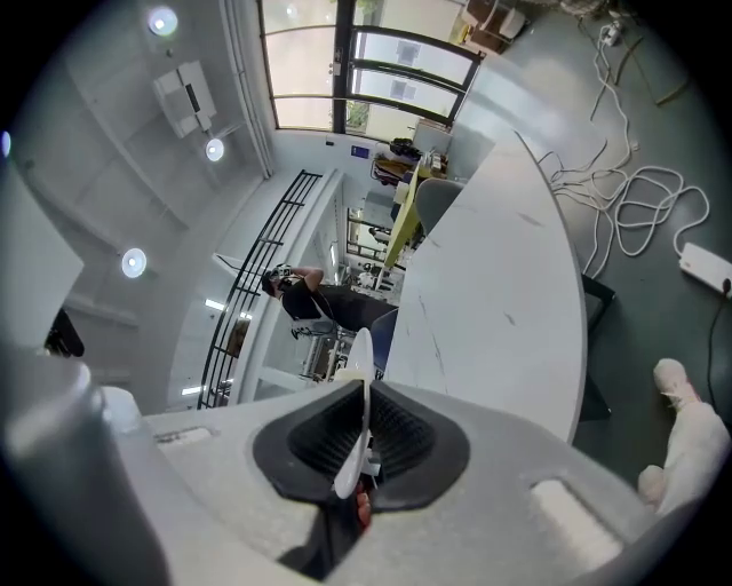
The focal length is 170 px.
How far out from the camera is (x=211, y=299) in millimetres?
4266

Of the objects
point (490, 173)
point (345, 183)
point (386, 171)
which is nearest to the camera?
point (490, 173)

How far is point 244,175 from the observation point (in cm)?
400.1

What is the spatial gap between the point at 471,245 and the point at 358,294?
3.408 ft

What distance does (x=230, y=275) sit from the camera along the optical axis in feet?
15.589

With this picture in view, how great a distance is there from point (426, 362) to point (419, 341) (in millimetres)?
82

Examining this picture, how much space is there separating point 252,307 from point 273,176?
3982 mm

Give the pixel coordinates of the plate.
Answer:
(363,355)

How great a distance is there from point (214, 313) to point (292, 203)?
13.935 ft

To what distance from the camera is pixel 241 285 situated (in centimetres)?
327.5

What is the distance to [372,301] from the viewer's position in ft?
4.184

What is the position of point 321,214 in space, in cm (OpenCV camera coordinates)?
(-107.7, -189.0, 377.8)

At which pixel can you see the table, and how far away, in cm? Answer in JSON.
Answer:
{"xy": [503, 299], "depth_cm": 20.5}

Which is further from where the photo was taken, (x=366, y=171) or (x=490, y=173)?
(x=366, y=171)

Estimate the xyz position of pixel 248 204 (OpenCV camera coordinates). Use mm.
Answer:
(-3282, -2504, 3900)

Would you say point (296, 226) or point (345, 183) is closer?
point (296, 226)

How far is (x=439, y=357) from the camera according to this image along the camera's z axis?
13.13 inches

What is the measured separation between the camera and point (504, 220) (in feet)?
0.739

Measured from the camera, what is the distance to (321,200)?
3850mm
